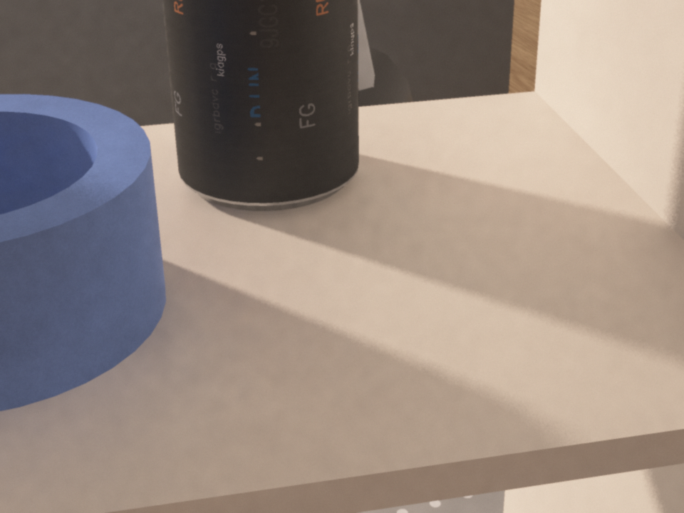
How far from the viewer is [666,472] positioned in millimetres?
396

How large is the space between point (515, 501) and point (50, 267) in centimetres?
36.3

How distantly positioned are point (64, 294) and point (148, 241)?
35 mm

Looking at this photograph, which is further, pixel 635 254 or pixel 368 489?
pixel 635 254

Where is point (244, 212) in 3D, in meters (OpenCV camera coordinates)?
(-0.034, -0.015, 0.386)

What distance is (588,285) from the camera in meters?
0.340

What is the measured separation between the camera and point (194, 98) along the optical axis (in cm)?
37.1

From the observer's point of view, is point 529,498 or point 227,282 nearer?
point 227,282

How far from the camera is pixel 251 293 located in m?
0.338

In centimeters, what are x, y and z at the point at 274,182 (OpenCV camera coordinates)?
(-2.3, -2.5, 37.7)

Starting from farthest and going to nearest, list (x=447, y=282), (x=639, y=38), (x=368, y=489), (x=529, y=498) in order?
(x=529, y=498), (x=639, y=38), (x=447, y=282), (x=368, y=489)

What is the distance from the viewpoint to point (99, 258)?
0.947 feet

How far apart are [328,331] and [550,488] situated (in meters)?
0.242

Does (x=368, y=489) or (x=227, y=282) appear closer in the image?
(x=368, y=489)

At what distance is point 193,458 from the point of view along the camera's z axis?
271mm

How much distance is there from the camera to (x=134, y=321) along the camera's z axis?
30.8cm

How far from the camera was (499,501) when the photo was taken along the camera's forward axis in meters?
0.652

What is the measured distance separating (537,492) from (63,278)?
1.069 ft

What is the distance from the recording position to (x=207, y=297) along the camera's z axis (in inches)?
13.25

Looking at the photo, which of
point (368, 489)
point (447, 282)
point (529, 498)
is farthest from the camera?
point (529, 498)

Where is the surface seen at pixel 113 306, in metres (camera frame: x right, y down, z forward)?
(-0.061, 0.013, 0.298)

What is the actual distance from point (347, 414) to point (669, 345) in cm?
9.4

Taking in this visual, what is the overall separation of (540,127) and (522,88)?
10.341 feet
